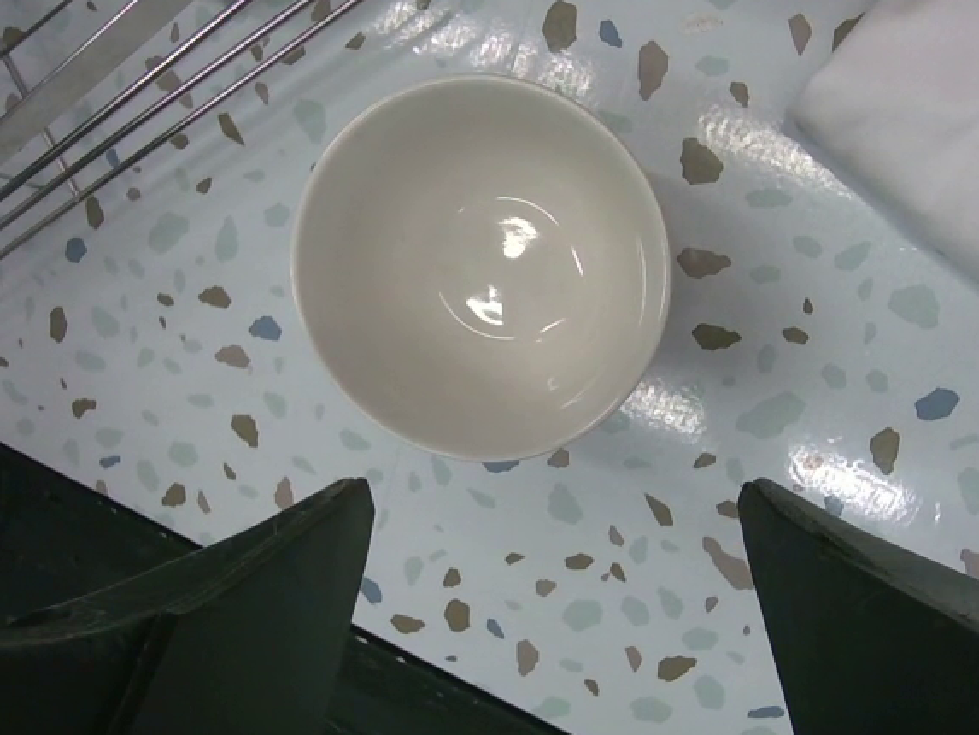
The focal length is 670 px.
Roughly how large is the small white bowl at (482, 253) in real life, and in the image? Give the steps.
Physical span ≈ 11.4 cm
Edge pixels: (396, 94), (569, 439)
Span in pixels = sqrt((569 - 396)^2 + (439 - 94)^2) = 386 px
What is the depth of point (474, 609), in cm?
34.1
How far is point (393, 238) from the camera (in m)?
0.234
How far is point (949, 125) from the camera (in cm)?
21.4
